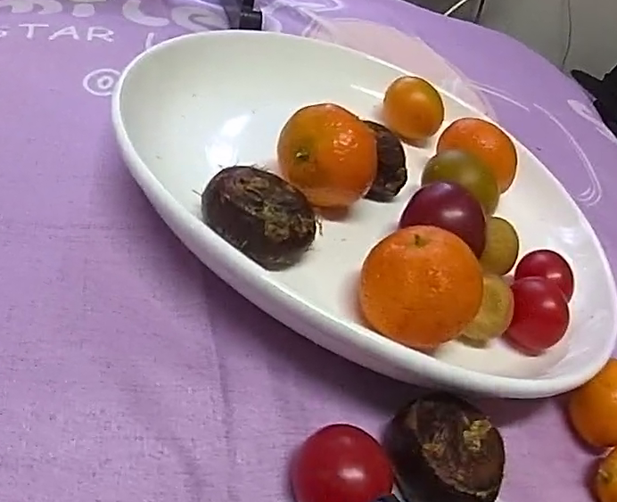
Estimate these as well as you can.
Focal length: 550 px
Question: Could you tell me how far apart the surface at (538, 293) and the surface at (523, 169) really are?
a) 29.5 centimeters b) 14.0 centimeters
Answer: b

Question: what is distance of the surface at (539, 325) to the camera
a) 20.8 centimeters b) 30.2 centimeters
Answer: a

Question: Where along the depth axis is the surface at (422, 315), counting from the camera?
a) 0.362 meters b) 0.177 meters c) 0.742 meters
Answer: b

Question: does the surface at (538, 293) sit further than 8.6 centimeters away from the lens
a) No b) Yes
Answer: b

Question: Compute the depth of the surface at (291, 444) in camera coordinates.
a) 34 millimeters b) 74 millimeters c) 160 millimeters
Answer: c

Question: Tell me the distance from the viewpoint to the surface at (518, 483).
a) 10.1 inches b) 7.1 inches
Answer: b

